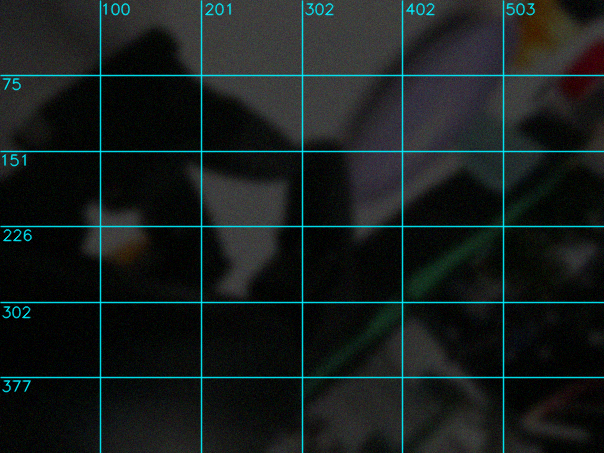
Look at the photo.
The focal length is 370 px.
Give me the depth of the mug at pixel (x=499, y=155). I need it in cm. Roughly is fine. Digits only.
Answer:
47
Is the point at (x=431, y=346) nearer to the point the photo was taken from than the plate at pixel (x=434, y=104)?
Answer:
No.
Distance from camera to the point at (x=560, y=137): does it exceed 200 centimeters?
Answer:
No.
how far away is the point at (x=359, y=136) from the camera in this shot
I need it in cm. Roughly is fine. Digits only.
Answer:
29
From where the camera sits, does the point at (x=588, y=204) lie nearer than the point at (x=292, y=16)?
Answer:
No.
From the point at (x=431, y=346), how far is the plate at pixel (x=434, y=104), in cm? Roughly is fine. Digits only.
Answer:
160
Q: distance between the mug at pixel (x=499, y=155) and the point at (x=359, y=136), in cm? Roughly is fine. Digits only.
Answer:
28
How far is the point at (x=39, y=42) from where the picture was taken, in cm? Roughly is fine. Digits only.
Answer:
12
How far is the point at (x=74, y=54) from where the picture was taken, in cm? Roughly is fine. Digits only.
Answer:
13
